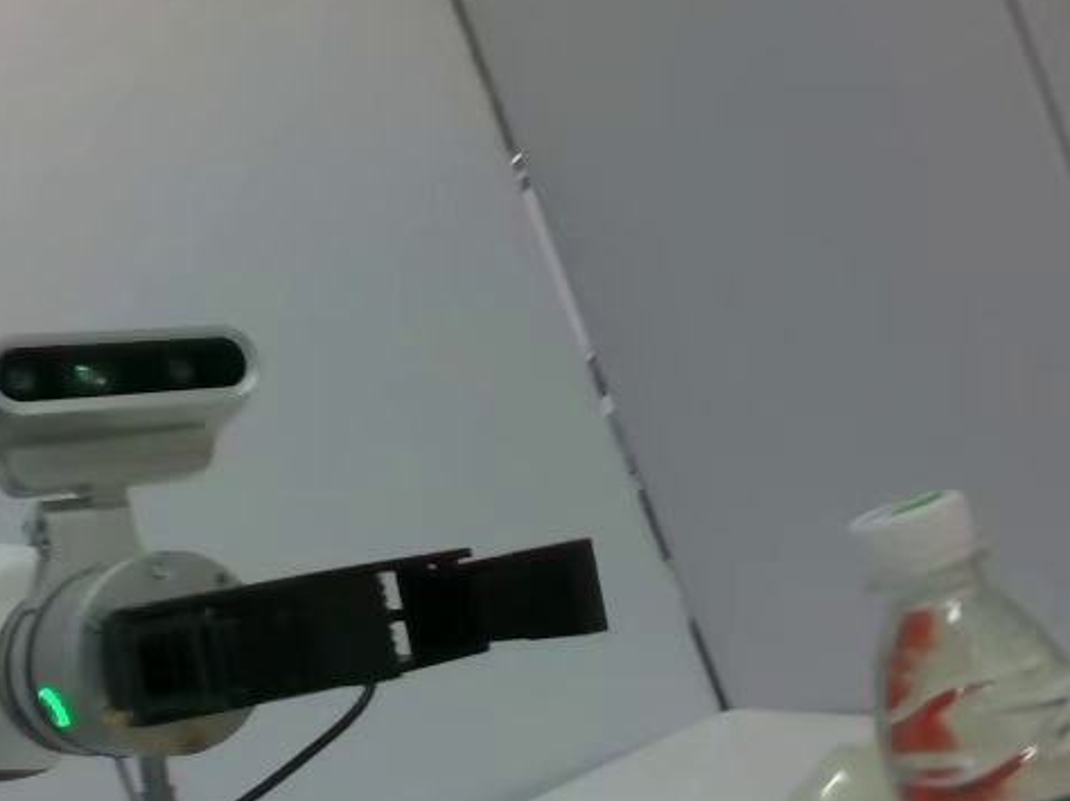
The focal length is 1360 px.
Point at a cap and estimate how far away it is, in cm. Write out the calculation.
Location: (919, 535)
Edges: (904, 502), (926, 571)
Size in pixels = √((926 - 904)² + (571 - 502)²) = 72 px
True size ≈ 2.0 cm
Distance from the camera = focal length × true size / size in pixels = 1360 × 2.0 / 72 = 37.8 cm
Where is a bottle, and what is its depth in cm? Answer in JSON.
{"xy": [974, 682], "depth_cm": 36.3}
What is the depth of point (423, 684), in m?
0.907
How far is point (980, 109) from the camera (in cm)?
61.0
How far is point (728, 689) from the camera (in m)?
0.948
